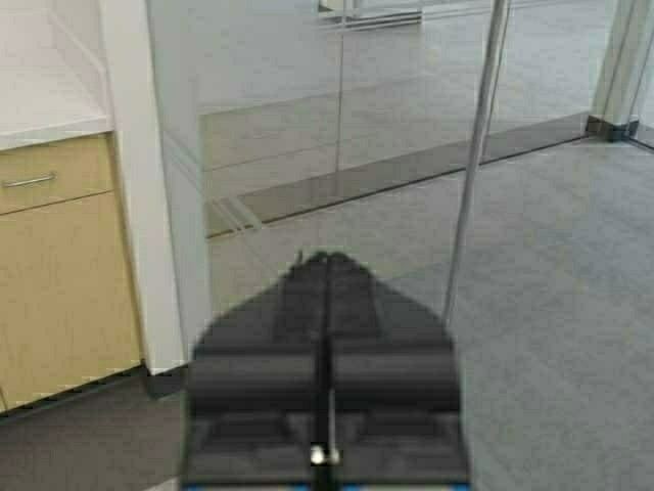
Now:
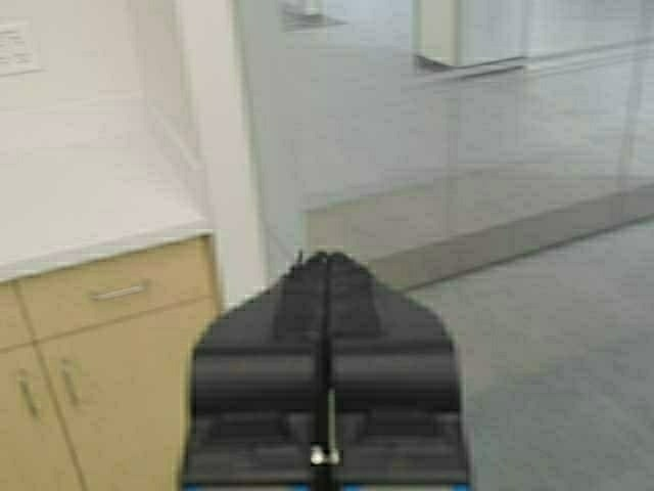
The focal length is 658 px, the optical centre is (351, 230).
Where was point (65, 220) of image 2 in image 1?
out of view
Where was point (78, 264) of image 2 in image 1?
out of view
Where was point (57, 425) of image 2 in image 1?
out of view
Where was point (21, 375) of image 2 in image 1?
out of view
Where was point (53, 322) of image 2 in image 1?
out of view
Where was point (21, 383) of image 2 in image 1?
out of view
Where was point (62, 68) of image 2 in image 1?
out of view
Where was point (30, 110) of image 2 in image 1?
out of view
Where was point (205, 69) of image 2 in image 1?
out of view
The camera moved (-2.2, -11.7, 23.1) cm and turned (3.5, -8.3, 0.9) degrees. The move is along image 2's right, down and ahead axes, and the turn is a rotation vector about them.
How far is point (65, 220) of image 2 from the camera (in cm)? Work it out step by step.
Same point in image 1: out of view, so can't triangulate
Depth by eye ≈ 119.5 cm
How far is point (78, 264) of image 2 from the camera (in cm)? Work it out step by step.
Same point in image 1: out of view, so can't triangulate
Depth by eye ≈ 113.3 cm
